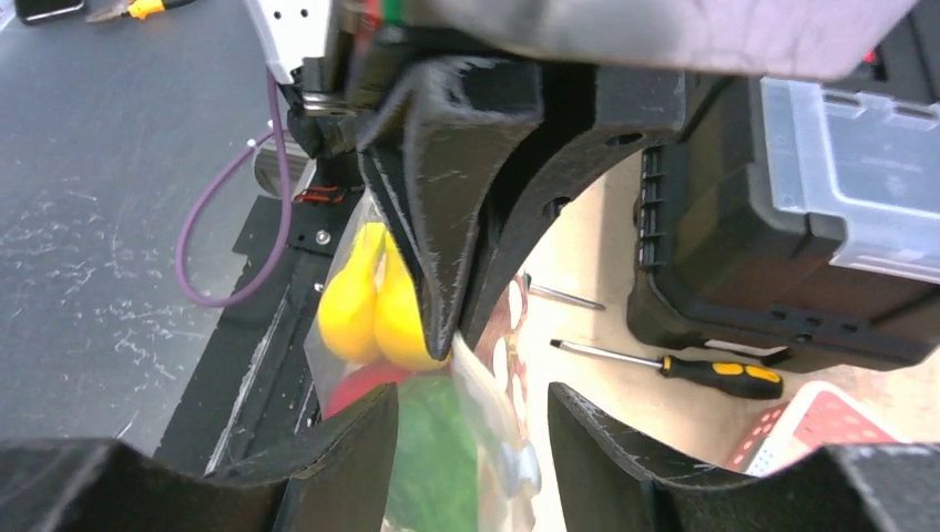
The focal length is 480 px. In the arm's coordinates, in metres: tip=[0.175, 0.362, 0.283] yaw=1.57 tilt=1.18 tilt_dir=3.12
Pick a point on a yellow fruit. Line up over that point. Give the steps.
Yellow fruit: at (371, 299)
Where the gripper would land: (453, 459)
Gap right in the picture ≈ -0.048 m
Gap up in the picture ≈ 0.067 m
Picture right, in the arm's axes = (cos(yaw), sin(yaw)) = (cos(1.57), sin(1.57)) = (0.001, 1.000)
Picture up, in the arm's axes = (-sin(yaw), cos(yaw)) = (-1.000, 0.001)
Move = gap right × picture right + gap up × picture up = -0.048 × (0.001, 1.000) + 0.067 × (-1.000, 0.001) = (-0.067, -0.048) m
Goal = tip + move = (0.175, 0.362) + (-0.067, -0.048) = (0.108, 0.314) m
Length of the move = √((-0.067)² + (-0.048)²) = 0.082 m
Already lined up (within 0.02 m)? 0.082 ≥ 0.02, so no
